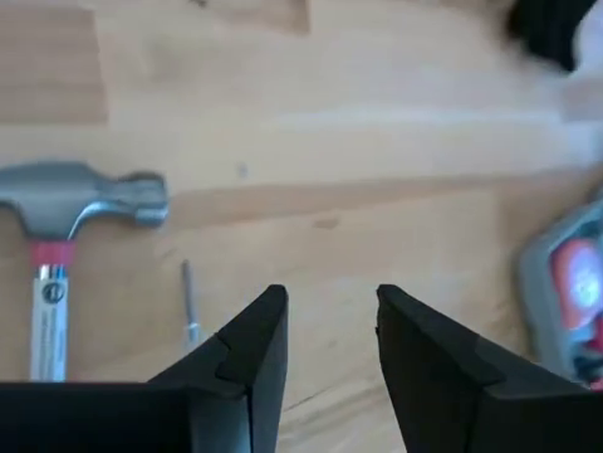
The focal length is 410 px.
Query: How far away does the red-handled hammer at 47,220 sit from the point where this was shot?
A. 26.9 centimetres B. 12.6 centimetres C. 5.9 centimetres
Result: B
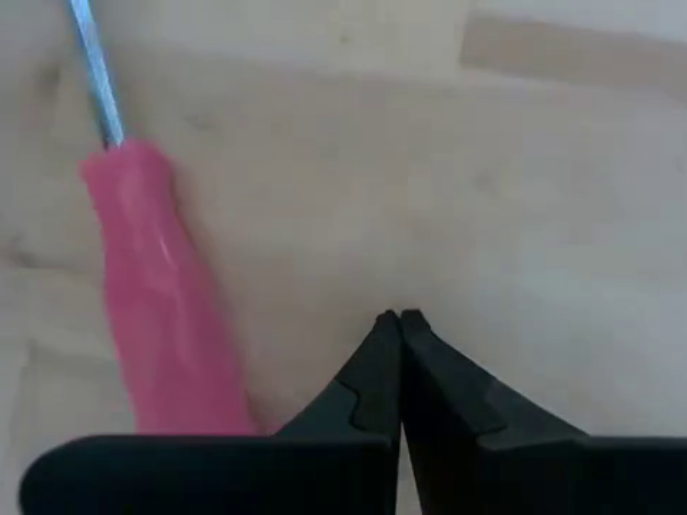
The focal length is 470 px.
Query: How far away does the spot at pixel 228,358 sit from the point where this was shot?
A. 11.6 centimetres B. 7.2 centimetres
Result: A
